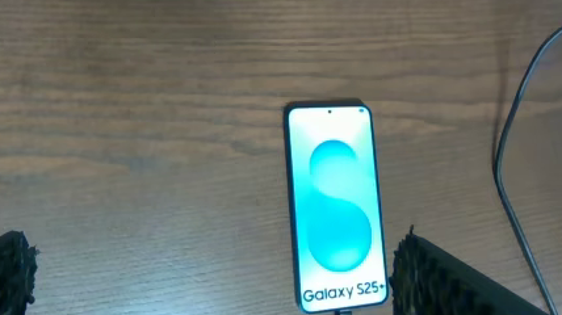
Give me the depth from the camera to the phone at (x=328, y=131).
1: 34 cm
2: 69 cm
1
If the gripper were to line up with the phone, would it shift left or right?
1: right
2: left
1
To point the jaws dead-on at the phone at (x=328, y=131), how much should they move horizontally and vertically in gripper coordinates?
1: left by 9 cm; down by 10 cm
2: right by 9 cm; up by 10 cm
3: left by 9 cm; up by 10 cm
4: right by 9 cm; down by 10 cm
4
